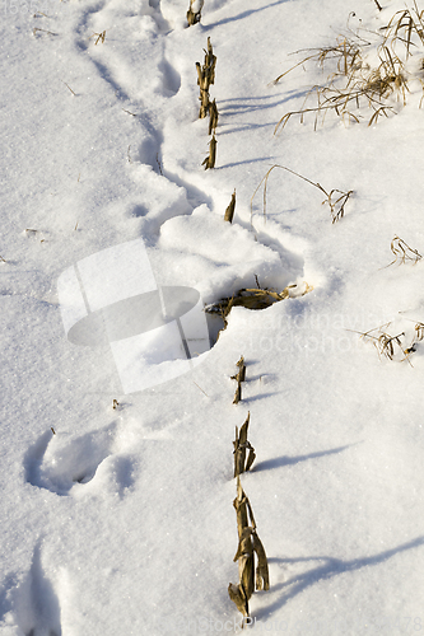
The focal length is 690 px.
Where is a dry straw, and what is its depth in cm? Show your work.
Pixel: (247, 556)
Endpoints: (238, 477), (248, 616)
Size in the image = sqrt((248 - 238)^2 + (616 - 477)^2) = 139 px
True size: about 19.4 cm
Distance = focal length * true size / size in the image = 690 * 19.4 / 139 = 96.3 cm
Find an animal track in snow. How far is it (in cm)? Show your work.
Pixel: (78, 462)
Endpoints: (24, 462), (133, 461)
Size in the image = sqrt((133 - 24)^2 + (462 - 461)^2) = 109 px
True size: about 18.4 cm
Distance = focal length * true size / size in the image = 690 * 18.4 / 109 = 116.5 cm
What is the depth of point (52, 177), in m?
1.61
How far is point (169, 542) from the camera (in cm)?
106.6
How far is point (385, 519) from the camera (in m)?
1.05
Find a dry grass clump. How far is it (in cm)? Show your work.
Pixel: (330, 195)
Endpoints: (260, 183), (346, 201)
Size in the image = sqrt((346 - 260)^2 + (201 - 183)^2) = 88 px
True size: about 18.8 cm
Distance = focal length * true size / size in the image = 690 * 18.8 / 88 = 147.4 cm
